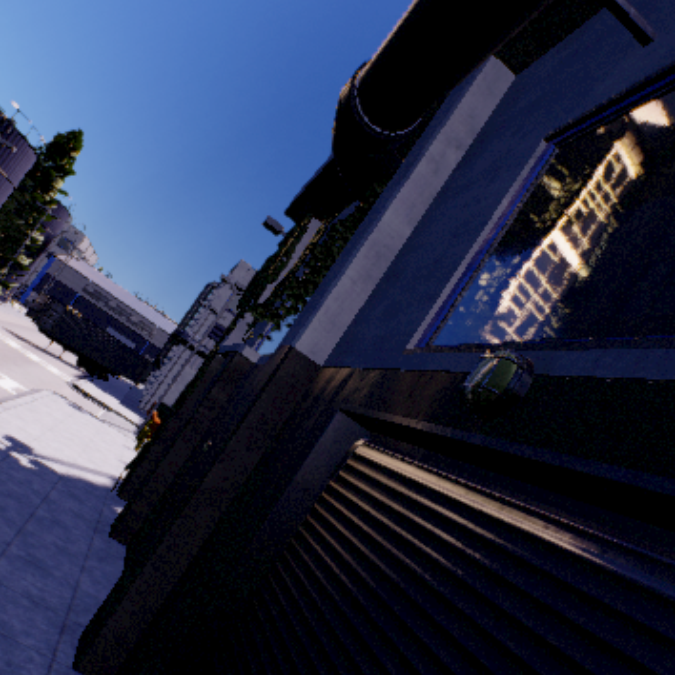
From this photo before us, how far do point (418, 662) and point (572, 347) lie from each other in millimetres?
1965

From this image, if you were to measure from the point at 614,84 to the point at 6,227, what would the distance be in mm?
60299

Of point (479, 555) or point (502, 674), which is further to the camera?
point (479, 555)

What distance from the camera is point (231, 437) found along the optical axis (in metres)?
7.82

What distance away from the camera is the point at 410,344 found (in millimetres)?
5872

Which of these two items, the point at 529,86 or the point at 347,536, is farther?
the point at 529,86

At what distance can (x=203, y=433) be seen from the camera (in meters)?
13.5

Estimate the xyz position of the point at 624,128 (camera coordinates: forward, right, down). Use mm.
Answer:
(5215, 2297, -1642)

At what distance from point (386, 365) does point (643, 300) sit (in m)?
2.85

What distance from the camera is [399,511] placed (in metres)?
4.49

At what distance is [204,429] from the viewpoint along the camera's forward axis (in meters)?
13.6

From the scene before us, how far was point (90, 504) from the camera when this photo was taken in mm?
14306

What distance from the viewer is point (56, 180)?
194 feet

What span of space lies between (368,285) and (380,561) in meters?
4.77

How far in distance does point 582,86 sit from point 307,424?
4.44 metres

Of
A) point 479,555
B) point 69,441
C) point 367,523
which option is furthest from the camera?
point 69,441

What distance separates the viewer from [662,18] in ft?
18.7

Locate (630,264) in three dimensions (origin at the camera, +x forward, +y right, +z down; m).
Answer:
(3.85, 1.77, -0.42)

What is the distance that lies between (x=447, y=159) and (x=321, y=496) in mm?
5217

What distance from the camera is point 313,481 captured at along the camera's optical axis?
6024mm

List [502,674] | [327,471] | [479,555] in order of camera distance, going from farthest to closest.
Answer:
[327,471]
[479,555]
[502,674]

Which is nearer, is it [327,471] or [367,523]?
[367,523]

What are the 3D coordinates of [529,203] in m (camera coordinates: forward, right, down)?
(5.95, 1.78, -1.22)
